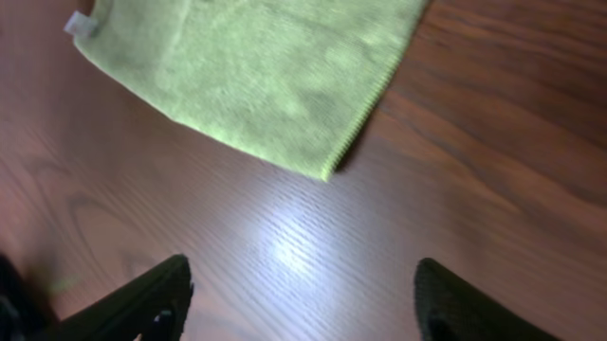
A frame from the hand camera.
- If I'm the end effector, what's the offset to the duller green cloth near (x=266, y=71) from my fingertips? Report lengths in inches. Format: JSON Count left and down and forward as positive.
- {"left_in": 1.0, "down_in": -1.7, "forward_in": 6.3}
- Along the viewing direction, how far away is the small white tag? Report lengths in inches. Format: JSON
- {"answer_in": 11.7}
- What move in the plane perpendicular to the gripper's axis makes the tool tip face the small white tag head-on? Report lengths in inches. Format: JSON Use signs: + is left and down.
- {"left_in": 8.5, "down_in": -3.0}
